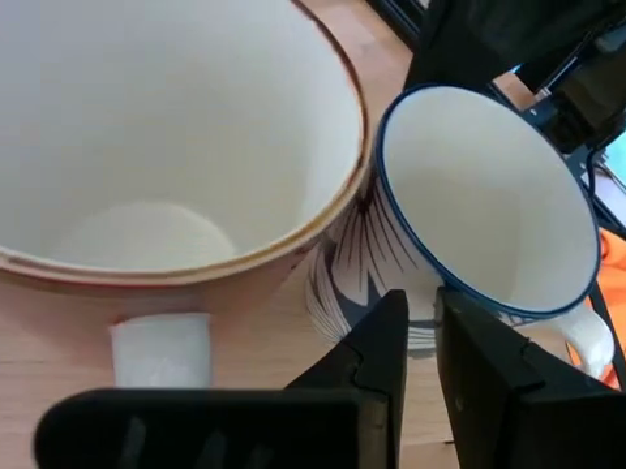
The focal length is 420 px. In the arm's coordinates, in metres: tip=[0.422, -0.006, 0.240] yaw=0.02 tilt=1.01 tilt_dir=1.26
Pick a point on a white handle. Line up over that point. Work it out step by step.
White handle: pixel (161, 340)
Spot straight below the gripper: (292, 395)
Offset right in the picture ≈ -0.056 m
Offset up in the picture ≈ -0.018 m, after correcting for the viewing angle (in raw pixels, the point is above the landing spot)
Picture right, in the arm's axes = (cos(yaw), sin(yaw)) = (cos(0.02), sin(0.02)) = (1.000, 0.020)
Picture up, in the arm's axes = (-sin(yaw), cos(yaw)) = (-0.020, 1.000)
Move = offset right * picture right + offset up * picture up = -0.056 * (1.000, 0.020) + (-0.018) * (-0.020, 1.000) = (-0.056, -0.019) m
Goal = tip + move = (0.422, -0.006) + (-0.056, -0.019) = (0.366, -0.025) m
Distance to move = sqrt((-0.056)^2 + (-0.019)^2) = 0.059 m
Lined up before moving (within 0.02 m)? 0.059 >= 0.02, so no
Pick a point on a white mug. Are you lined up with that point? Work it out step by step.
White mug: pixel (471, 220)
Spot straight below the gripper: (292, 395)
Offset right in the picture ≈ 0.036 m
Offset up in the picture ≈ 0.049 m
Picture right, in the arm's axes = (cos(yaw), sin(yaw)) = (cos(0.02), sin(0.02)) = (1.000, 0.020)
Picture up, in the arm's axes = (-sin(yaw), cos(yaw)) = (-0.020, 1.000)
Move = offset right * picture right + offset up * picture up = 0.036 * (1.000, 0.020) + 0.049 * (-0.020, 1.000) = (0.035, 0.050) m
Goal = tip + move = (0.422, -0.006) + (0.035, 0.050) = (0.457, 0.044) m
Distance to move = sqrt(0.035^2 + 0.050^2) = 0.061 m
Lined up (within 0.02 m)? 0.061 >= 0.02, so no
